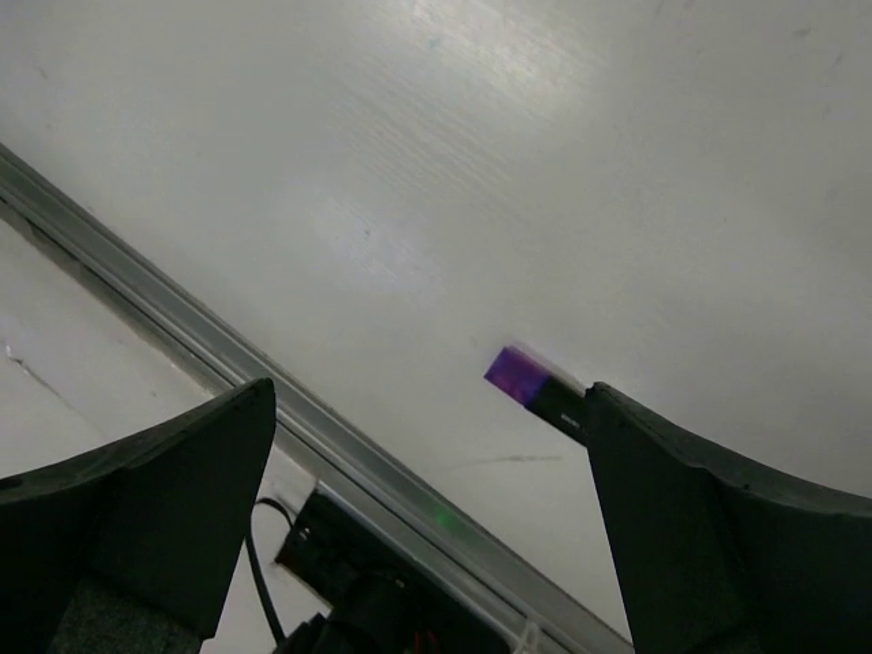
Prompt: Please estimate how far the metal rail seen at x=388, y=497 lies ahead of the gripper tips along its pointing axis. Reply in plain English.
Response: About 0.083 meters along the axis.

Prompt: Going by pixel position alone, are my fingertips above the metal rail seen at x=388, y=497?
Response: Yes.

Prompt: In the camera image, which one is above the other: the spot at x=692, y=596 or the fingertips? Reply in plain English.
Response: In the camera image, the fingertips are above the spot at x=692, y=596.

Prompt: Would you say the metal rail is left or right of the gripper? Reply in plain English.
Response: Going by the photo, left.

